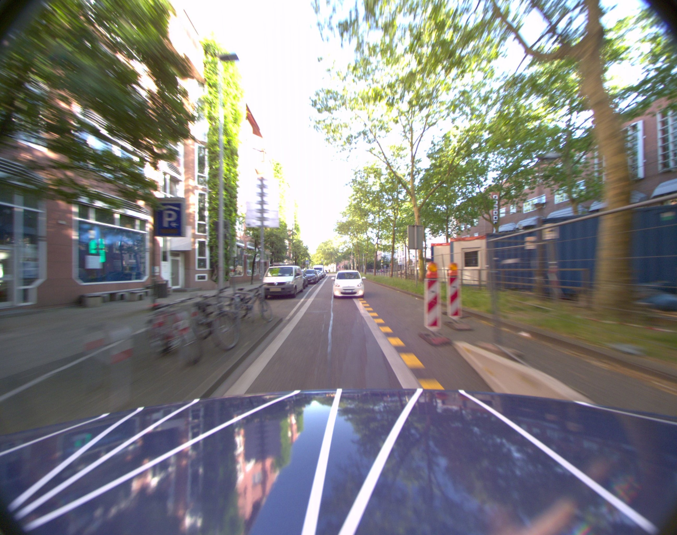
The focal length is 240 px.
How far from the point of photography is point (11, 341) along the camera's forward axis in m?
5.77

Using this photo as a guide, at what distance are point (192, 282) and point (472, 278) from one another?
18457 millimetres

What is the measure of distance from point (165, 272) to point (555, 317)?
19402 millimetres

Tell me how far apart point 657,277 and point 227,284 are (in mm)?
22784

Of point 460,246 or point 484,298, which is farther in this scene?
point 460,246

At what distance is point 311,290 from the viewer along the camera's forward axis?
18.8m

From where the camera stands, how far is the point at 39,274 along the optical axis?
8943mm

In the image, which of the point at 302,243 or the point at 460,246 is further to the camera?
the point at 302,243

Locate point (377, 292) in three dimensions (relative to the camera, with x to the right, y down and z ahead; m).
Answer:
(2.76, 1.65, 17.49)

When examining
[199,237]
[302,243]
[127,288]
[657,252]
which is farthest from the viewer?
[302,243]

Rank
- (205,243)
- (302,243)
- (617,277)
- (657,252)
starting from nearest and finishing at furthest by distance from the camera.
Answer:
(617,277) → (657,252) → (205,243) → (302,243)

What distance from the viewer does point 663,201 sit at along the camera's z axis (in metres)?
22.7

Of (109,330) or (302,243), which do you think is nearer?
(109,330)

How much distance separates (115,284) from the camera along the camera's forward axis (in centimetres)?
1202

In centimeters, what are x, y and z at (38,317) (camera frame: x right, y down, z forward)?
(-1058, 167, 834)

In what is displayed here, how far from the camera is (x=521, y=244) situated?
32.5ft

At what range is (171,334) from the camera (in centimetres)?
363

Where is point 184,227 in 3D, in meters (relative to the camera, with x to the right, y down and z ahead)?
(-6.06, -1.66, 9.26)

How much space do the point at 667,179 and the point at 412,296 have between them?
98.4 ft

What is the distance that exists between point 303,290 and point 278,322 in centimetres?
978

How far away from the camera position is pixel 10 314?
319 inches

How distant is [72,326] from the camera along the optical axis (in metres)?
7.11

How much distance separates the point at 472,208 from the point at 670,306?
100ft
